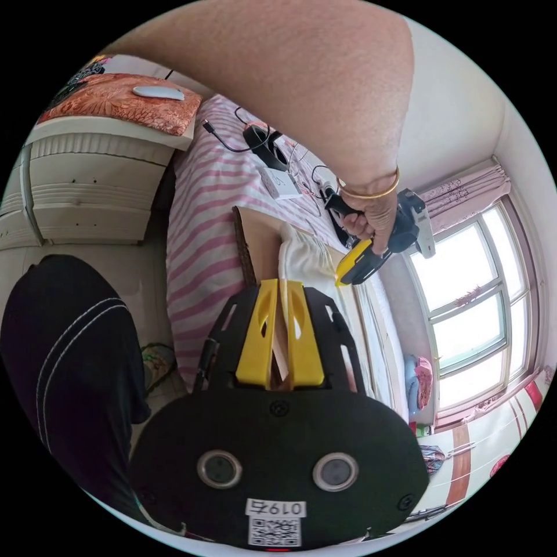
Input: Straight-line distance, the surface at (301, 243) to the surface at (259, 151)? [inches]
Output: About 15.4 in
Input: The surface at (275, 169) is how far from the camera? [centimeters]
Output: About 50.0 cm
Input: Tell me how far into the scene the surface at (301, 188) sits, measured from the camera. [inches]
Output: About 29.4 in
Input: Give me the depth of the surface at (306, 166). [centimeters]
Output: About 90.8 cm
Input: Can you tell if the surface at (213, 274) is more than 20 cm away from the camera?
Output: Yes
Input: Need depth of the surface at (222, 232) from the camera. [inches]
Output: About 11.9 in
